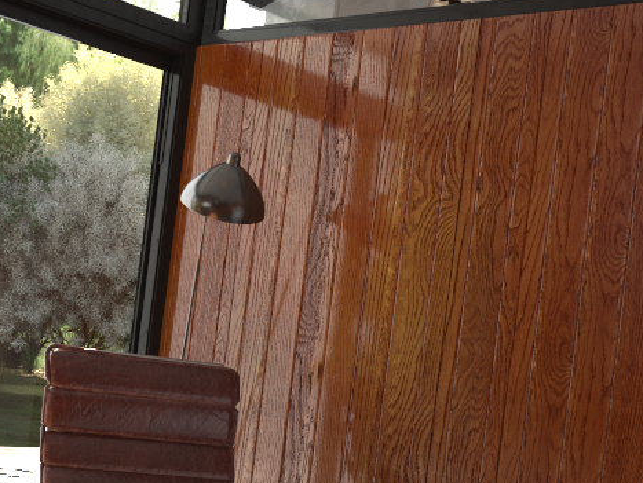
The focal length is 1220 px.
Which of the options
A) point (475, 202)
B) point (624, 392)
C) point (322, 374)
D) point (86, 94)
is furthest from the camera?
point (86, 94)

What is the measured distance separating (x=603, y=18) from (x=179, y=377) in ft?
5.06

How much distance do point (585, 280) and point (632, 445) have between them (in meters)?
0.45

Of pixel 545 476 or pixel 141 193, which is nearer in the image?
pixel 545 476

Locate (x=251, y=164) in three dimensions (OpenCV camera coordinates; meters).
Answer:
(-0.24, -0.26, 4.10)

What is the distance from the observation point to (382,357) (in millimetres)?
3659

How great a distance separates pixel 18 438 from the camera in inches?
153

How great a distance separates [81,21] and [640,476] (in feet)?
7.28

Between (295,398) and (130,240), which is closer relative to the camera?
(295,398)

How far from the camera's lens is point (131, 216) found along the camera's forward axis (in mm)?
4218

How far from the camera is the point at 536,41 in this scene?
3.49 meters

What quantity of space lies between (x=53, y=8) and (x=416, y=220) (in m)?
1.33

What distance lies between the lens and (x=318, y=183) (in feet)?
12.8

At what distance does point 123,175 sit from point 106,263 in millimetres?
309

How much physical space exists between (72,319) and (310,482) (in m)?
0.97

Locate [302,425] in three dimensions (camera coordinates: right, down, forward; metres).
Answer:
(-0.06, 0.58, 3.81)

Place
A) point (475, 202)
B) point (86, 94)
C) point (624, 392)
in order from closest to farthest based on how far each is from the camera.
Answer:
1. point (624, 392)
2. point (475, 202)
3. point (86, 94)

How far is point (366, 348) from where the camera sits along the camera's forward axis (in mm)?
3696

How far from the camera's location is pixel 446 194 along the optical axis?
360 centimetres

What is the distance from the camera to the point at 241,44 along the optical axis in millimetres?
4208

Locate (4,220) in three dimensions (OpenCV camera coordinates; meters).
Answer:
(-1.00, -0.07, 3.80)

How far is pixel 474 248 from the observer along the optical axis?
3.51 meters

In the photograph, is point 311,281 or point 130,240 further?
point 130,240
